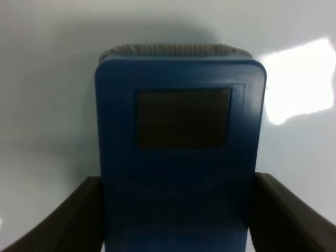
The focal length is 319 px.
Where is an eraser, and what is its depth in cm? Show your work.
Location: (178, 157)
Endpoints: (100, 151), (257, 151)
Size in pixels = 257 - 100 = 157 px
Real size ≈ 5.2 cm
Depth = focal length * real size / size in pixels = 319 * 5.2 / 157 = 10.6 cm
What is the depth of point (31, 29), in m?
0.12
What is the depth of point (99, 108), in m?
0.10
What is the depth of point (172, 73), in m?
0.10
